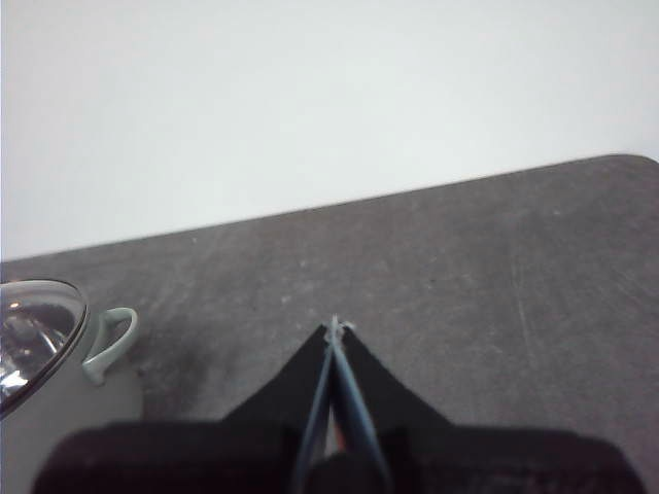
Prompt: Range to the spot at pixel (29, 50)? Tell me briefly.
Response: The spot at pixel (29, 50) lies at roughly 69.2 centimetres from the camera.

Prompt: Range to the spot at pixel (349, 397)? Tell me briefly.
Response: The spot at pixel (349, 397) lies at roughly 9.6 centimetres from the camera.

Prompt: Range to the spot at pixel (475, 256)? Tell me briefly.
Response: The spot at pixel (475, 256) lies at roughly 58.1 centimetres from the camera.

